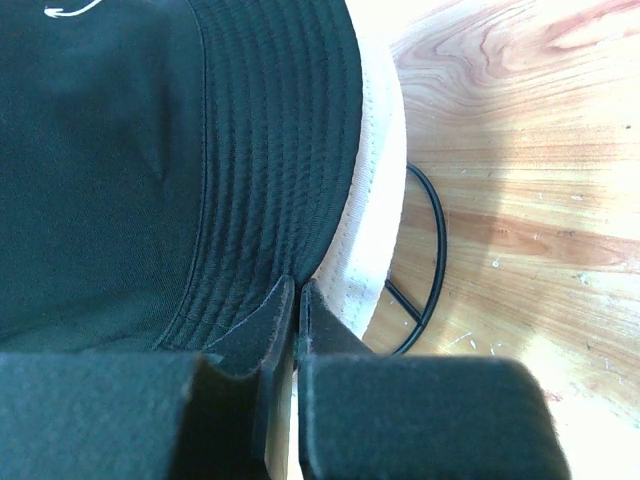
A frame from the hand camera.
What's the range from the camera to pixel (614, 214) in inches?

5.7

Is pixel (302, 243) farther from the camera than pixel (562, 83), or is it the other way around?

pixel (562, 83)

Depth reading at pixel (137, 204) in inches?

6.1

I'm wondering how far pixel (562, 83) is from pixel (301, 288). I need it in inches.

5.8

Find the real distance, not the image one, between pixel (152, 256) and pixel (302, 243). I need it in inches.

2.4

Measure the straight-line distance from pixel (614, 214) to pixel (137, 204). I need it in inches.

7.2

